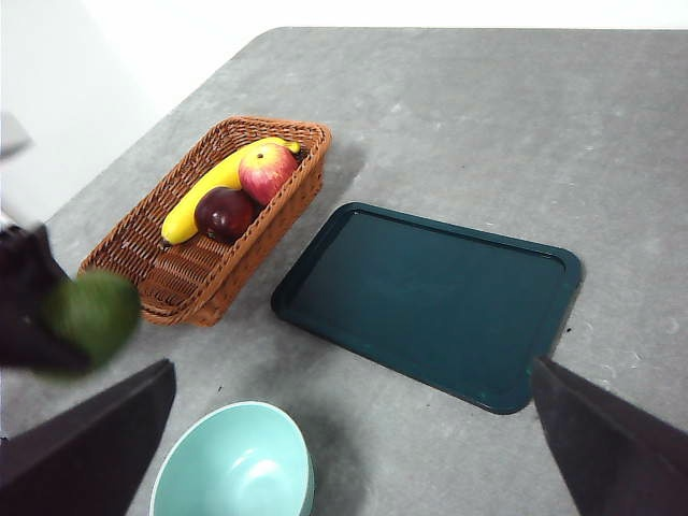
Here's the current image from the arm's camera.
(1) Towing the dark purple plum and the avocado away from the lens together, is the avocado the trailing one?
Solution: yes
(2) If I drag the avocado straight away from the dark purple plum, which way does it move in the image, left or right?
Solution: left
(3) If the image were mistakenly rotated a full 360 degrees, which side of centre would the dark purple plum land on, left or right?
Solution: left
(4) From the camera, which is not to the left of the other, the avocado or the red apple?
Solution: the red apple
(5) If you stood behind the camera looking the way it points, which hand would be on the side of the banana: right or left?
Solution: left
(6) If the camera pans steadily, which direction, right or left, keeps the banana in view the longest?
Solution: left
